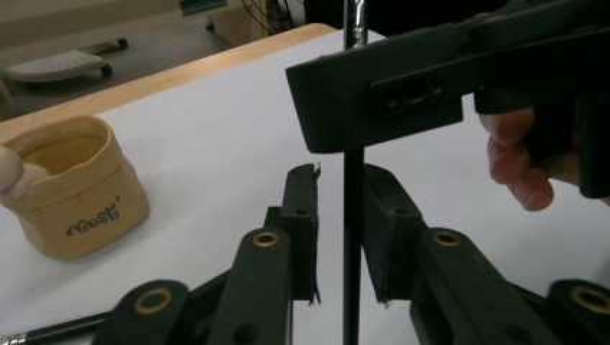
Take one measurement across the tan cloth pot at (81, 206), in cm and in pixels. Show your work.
Actual span: about 9.8 cm
Edge pixels: (39, 127), (97, 249)
Span in pixels = sqrt((97 - 39)^2 + (249 - 127)^2) = 135 px
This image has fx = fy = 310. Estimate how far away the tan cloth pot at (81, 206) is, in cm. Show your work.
Distance = focal length * actual span / span in pixels = 310 * 9.8 / 135 = 22.5 cm
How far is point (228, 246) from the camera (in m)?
0.24
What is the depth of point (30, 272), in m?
0.23
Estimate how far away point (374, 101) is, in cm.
6.3
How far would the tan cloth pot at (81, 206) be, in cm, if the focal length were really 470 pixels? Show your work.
Distance = focal length * actual span / span in pixels = 470 * 9.8 / 135 = 34.1 cm
